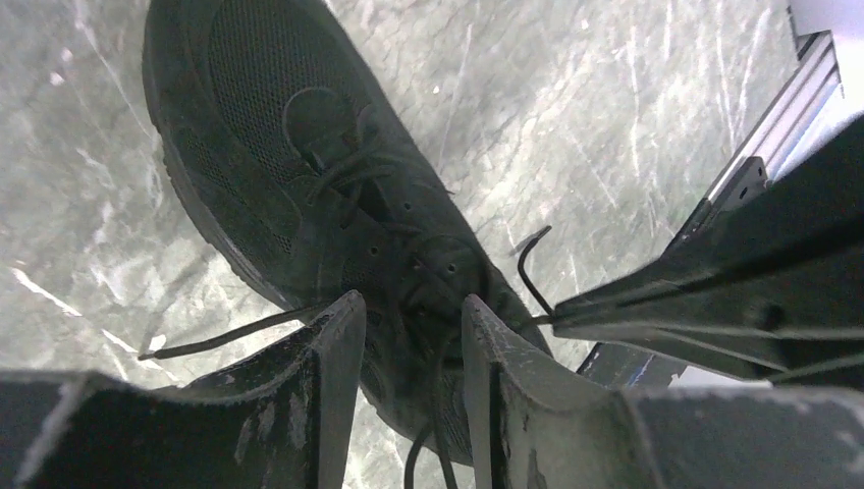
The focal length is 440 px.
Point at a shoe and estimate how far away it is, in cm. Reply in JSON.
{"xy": [310, 188], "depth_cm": 16.8}
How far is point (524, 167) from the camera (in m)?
0.31
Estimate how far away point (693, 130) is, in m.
0.40
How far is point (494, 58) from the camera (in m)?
0.28
